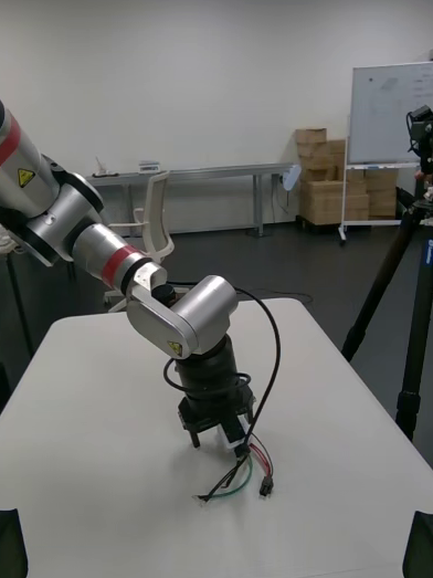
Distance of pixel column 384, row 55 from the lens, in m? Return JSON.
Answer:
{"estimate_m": 4.86}
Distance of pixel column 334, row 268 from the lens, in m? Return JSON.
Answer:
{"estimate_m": 3.91}
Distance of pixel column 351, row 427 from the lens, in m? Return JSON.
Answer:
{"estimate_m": 0.74}
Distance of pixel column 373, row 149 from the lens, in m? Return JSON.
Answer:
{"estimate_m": 4.33}
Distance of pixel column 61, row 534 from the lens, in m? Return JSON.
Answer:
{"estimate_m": 0.56}
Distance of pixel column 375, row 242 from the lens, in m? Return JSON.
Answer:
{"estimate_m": 4.55}
